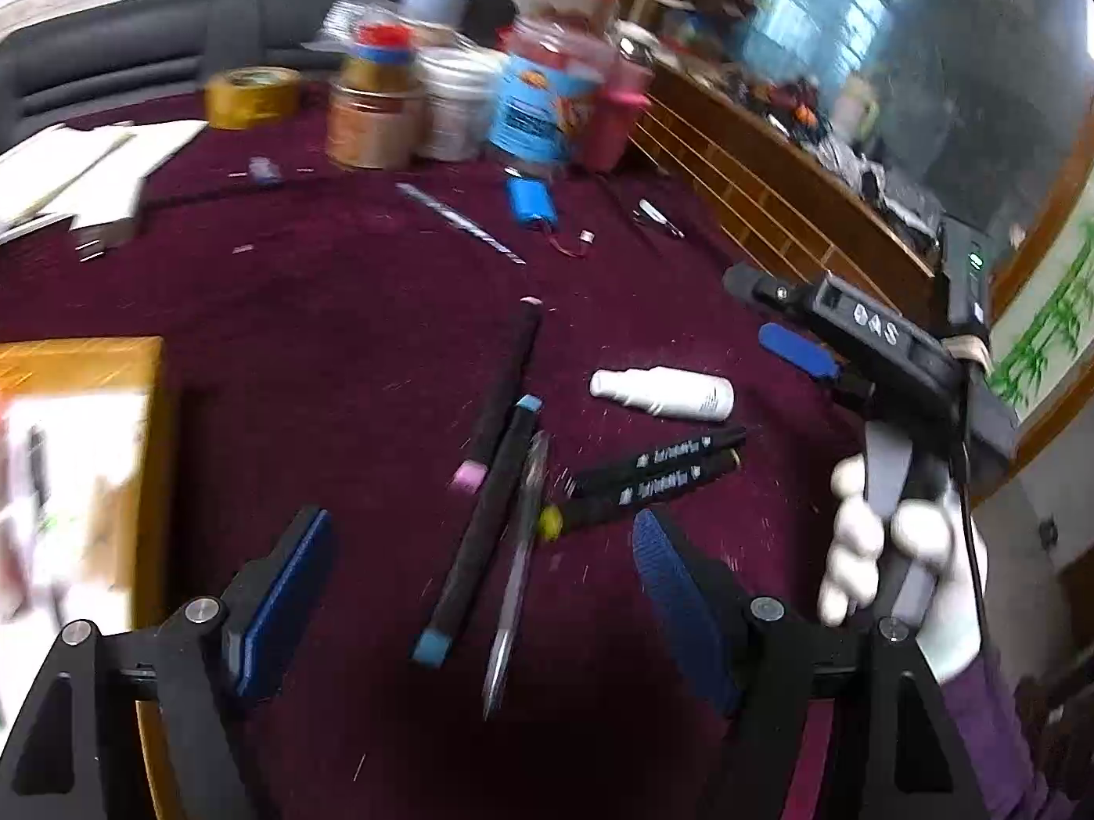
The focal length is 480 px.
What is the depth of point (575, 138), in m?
0.437
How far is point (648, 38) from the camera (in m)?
0.399
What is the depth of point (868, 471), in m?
0.179
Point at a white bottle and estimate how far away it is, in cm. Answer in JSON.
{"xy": [662, 390], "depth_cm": 28.0}
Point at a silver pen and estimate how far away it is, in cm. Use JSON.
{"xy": [536, 462], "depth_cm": 24.3}
